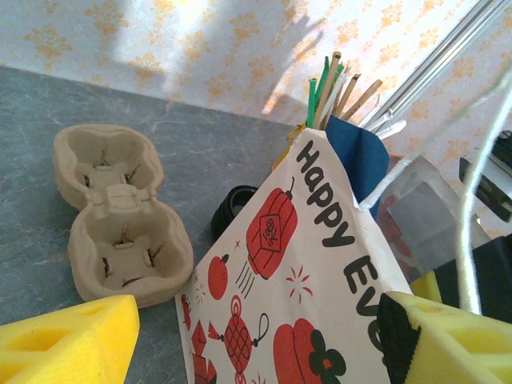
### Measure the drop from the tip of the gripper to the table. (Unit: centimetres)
25.7

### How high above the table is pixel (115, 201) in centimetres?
6.9

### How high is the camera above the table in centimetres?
33.8

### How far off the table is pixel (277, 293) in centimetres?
18.5

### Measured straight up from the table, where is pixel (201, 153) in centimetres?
0.0

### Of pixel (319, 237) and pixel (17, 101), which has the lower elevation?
pixel (17, 101)

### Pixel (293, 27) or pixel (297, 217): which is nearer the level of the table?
pixel (293, 27)

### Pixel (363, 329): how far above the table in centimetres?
23.7

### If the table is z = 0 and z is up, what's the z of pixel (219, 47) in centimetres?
11.0

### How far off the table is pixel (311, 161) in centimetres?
24.8

